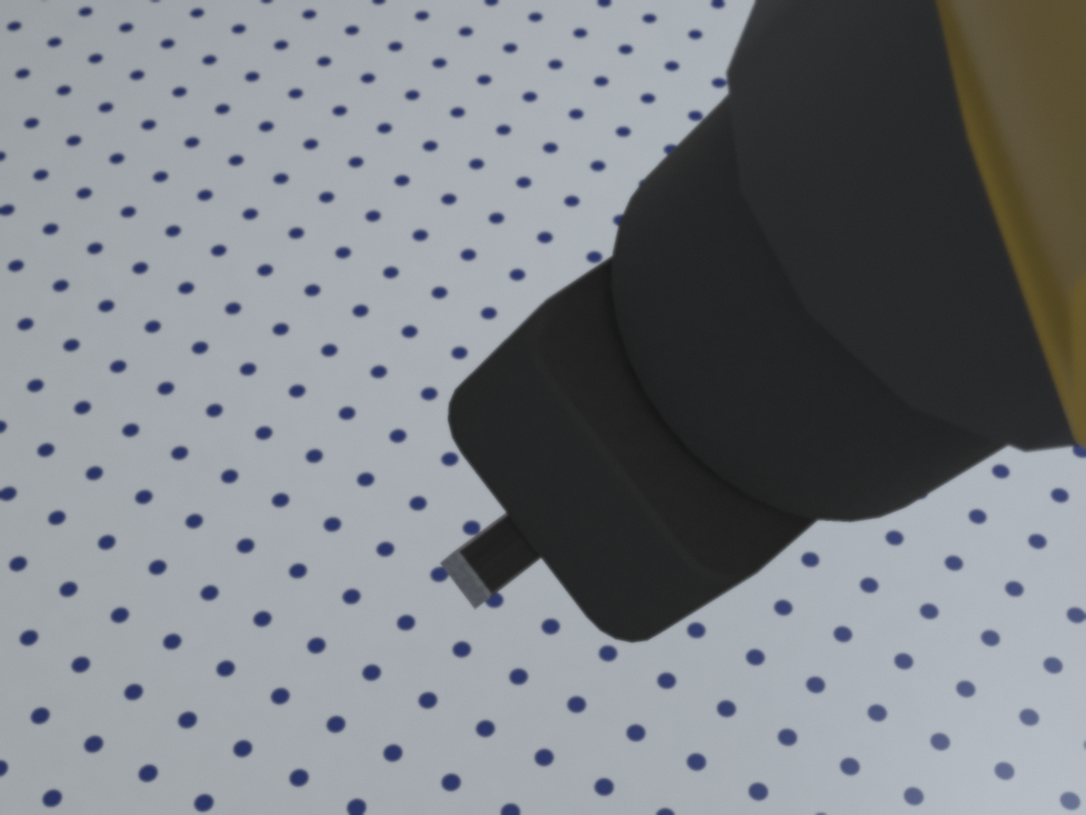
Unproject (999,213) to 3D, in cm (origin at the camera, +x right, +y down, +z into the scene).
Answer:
(4.6, -2.0, 20.2)

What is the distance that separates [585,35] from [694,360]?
198.1cm

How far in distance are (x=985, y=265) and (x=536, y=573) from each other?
1.569 metres

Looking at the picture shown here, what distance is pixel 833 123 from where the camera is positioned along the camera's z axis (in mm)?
227

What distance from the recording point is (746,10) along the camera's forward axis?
2.225 meters

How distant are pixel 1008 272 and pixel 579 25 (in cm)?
204.0

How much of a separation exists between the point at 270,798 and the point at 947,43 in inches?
59.52

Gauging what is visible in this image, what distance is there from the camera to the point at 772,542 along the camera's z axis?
0.282 meters

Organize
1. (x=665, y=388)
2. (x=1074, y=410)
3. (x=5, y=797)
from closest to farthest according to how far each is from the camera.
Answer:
(x=1074, y=410) < (x=665, y=388) < (x=5, y=797)

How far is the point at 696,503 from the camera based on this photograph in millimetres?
278

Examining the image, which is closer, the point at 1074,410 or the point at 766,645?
the point at 1074,410

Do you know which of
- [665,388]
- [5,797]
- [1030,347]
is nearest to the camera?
[1030,347]

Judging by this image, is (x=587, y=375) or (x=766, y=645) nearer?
(x=587, y=375)

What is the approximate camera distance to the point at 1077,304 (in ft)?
0.561

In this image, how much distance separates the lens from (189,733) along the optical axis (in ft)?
5.548

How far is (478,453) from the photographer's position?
295mm

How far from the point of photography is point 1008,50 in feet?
0.599

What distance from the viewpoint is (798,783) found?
1.648 m

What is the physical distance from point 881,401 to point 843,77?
47 mm

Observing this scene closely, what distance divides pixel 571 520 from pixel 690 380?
3.1 centimetres

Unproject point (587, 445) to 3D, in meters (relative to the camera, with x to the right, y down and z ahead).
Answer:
(0.006, 0.005, 0.276)

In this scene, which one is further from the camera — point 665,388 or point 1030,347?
point 665,388

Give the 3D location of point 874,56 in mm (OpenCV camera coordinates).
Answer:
(37, -39, 220)
